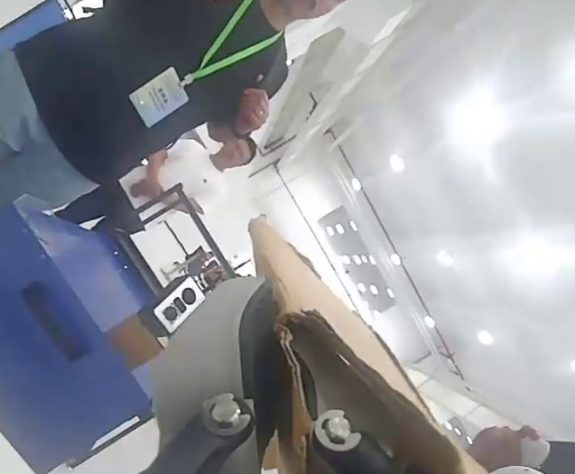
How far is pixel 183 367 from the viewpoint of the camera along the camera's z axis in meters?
0.107

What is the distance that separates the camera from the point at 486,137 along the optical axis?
544.3cm

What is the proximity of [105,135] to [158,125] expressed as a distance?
5.47 inches

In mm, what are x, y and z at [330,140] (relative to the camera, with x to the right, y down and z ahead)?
(737, -1613, 7771)

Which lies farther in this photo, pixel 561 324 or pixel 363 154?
pixel 363 154

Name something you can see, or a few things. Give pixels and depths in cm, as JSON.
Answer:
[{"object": "carton", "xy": [352, 397], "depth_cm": 10.0}]

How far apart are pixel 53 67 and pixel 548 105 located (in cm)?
496.7

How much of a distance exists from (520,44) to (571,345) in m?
3.511

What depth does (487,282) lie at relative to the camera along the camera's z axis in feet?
19.653

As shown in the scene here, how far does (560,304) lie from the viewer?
5.203 metres

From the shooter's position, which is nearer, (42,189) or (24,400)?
(24,400)

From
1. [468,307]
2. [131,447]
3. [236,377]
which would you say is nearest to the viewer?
[236,377]

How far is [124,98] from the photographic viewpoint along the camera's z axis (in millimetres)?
1121

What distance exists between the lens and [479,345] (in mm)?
6480

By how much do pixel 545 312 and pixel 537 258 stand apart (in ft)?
2.392

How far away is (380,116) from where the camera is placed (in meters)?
6.693

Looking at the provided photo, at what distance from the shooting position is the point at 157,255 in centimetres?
560.3

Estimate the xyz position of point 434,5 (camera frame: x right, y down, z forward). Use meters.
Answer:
(1.678, -2.612, 5.389)
